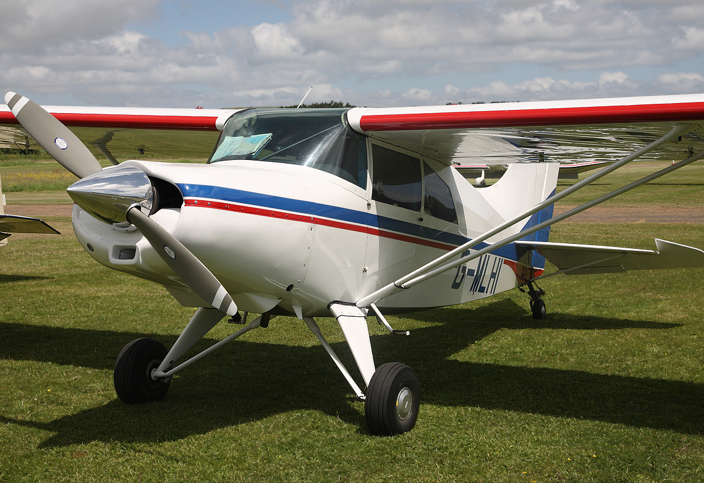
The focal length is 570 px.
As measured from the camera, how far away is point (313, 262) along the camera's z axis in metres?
4.40

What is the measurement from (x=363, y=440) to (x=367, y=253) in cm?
154

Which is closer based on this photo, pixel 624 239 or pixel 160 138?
pixel 160 138

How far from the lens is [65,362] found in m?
6.55

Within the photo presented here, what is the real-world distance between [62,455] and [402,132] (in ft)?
12.0

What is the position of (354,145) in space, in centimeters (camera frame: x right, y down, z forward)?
(2, -82, 488)

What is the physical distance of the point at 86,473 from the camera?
3.88 meters

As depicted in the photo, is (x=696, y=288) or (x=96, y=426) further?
(x=696, y=288)

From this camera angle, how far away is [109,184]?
3348 millimetres

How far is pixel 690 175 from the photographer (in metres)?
42.2

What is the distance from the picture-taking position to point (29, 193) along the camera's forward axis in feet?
110

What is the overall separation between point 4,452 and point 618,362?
6.02m

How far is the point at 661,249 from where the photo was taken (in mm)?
6494

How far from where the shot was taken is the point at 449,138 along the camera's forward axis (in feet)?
17.0

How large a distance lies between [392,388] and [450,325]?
426 cm

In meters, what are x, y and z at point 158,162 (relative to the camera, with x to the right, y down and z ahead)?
(-1.26, -0.51, 3.71)

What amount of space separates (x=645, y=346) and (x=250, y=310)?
16.9 ft

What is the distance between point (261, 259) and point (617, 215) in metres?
22.0

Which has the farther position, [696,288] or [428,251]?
[696,288]

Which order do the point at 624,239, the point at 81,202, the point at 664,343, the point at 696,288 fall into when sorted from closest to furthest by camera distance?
the point at 81,202
the point at 664,343
the point at 696,288
the point at 624,239

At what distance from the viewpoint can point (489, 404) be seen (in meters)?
5.26

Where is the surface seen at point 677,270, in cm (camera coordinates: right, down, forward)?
(670, 59, 1181)

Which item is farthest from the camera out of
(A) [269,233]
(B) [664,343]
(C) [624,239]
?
(C) [624,239]
